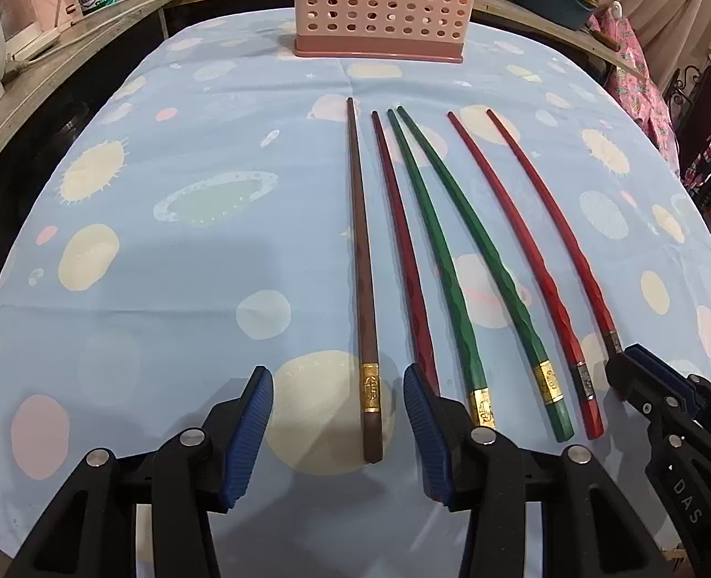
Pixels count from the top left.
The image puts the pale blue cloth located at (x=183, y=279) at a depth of 15 cm.
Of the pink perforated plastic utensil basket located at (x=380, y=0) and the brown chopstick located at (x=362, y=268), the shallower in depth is the brown chopstick.
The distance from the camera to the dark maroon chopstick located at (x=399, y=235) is 17 cm.
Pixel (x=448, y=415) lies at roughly 9 cm from the camera.
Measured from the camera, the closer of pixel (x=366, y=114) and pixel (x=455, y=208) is pixel (x=455, y=208).
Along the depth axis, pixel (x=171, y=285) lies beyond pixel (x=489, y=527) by 10 cm.
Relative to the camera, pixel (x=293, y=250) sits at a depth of 16 cm.
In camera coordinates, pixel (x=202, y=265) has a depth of 15 cm.
